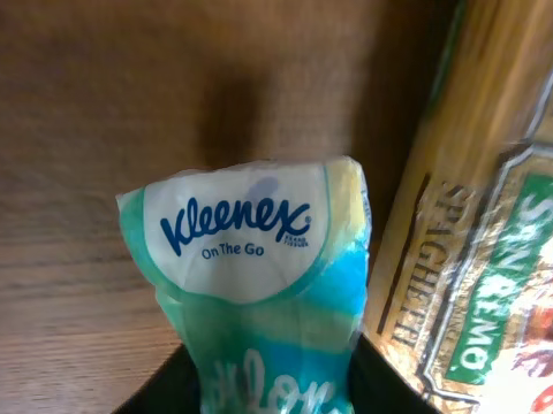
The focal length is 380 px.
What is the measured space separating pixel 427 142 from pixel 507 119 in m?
0.02

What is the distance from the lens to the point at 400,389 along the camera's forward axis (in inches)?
2.51

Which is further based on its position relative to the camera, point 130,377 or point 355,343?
point 130,377

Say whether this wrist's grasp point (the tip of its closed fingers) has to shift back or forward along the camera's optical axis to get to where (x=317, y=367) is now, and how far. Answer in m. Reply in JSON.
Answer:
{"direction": "back", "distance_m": 0.026}

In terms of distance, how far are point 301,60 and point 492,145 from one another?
0.05m

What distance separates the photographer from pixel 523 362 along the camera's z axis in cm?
11.3

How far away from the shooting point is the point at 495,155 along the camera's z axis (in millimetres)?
90

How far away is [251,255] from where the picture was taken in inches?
2.62

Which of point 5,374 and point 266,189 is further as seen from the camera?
point 5,374

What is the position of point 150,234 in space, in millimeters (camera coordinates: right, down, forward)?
(-23, 5, 69)

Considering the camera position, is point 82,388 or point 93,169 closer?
point 93,169

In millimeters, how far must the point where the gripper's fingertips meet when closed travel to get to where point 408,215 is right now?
52

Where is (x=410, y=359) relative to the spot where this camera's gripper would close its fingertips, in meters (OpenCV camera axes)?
(0.042, 0.013, 0.020)

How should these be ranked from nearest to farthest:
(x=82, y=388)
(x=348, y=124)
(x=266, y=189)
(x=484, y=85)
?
(x=266, y=189)
(x=484, y=85)
(x=348, y=124)
(x=82, y=388)

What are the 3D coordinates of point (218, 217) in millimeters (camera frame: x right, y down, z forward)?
(-10, 2, 67)

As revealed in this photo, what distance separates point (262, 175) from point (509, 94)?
0.204 feet

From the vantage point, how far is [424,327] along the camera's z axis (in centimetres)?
11.0

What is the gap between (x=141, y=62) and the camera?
0.09 m

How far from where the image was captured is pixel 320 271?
0.07 meters

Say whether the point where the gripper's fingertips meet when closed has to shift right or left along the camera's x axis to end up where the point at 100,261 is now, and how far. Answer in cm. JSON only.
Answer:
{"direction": "left", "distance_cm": 5.4}

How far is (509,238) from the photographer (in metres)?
0.10

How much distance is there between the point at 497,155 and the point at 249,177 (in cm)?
6.3

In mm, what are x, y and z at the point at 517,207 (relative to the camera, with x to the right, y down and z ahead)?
(60, 0, 93)

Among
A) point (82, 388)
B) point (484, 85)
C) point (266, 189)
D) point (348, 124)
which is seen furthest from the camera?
point (82, 388)

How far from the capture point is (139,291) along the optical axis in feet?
0.40

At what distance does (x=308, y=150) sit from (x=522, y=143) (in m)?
0.06
